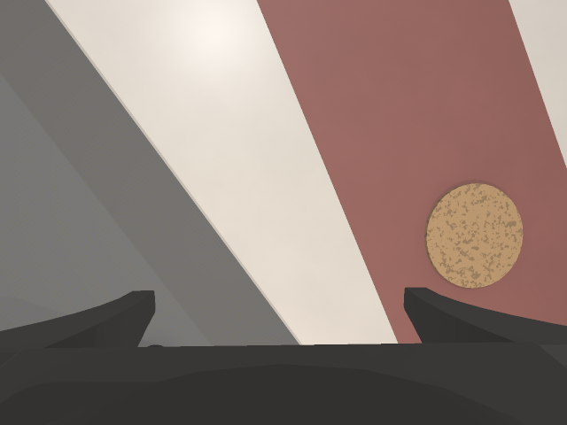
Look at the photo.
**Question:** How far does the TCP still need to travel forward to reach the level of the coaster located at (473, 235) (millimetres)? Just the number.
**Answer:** 214

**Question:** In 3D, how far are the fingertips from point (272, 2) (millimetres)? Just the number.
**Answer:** 266

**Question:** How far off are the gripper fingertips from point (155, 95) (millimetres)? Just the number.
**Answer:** 231

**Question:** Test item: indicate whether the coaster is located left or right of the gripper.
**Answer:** right

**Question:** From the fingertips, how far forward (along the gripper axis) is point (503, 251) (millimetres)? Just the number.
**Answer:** 216

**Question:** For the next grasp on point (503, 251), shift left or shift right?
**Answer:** right

